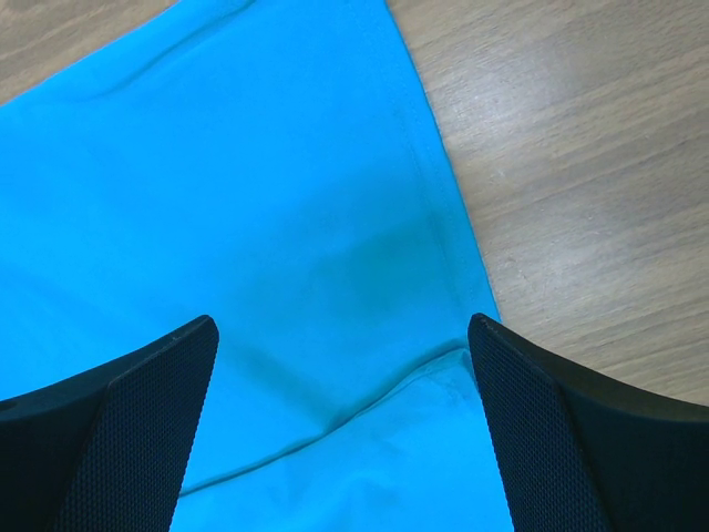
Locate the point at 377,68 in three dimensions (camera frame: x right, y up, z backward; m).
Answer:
(0.009, 0.094, -0.202)

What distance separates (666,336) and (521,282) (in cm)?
7.6

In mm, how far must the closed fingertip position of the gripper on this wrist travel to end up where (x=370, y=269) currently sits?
80

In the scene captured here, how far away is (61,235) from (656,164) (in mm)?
309

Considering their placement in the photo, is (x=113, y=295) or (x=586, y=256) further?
(x=113, y=295)

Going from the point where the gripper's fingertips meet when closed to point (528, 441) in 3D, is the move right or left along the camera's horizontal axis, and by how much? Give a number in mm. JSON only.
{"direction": "right", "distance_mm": 45}

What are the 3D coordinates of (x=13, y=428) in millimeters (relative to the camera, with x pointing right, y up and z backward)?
(-50, -23, -63)

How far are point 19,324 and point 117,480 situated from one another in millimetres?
233

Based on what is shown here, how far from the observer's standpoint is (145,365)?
101 mm

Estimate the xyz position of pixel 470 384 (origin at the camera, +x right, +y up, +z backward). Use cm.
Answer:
(6.0, -6.2, -23.1)

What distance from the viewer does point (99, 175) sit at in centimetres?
23.2

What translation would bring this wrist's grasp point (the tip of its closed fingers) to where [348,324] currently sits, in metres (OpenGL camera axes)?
(0.001, -0.010, -0.085)

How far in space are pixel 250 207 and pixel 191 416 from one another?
0.125 m

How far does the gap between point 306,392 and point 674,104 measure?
0.750 ft

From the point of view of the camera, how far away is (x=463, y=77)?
199mm

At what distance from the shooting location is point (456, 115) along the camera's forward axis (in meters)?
0.203

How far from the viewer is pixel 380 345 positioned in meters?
0.234

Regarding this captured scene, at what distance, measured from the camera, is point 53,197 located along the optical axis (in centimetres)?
23.9

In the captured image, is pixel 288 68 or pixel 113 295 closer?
pixel 288 68

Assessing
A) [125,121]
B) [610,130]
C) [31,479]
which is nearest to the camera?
[31,479]

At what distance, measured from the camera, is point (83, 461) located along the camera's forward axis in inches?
3.07

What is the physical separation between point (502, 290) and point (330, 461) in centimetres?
13.9

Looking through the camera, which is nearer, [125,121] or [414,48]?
[414,48]

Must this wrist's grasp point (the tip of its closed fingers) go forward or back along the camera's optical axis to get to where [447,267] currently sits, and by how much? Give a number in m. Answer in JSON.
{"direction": "forward", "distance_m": 0.071}

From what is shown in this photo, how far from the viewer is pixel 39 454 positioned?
0.067 metres

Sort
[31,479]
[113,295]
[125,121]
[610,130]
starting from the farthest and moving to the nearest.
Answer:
[113,295] > [125,121] > [610,130] > [31,479]

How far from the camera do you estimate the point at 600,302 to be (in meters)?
0.214
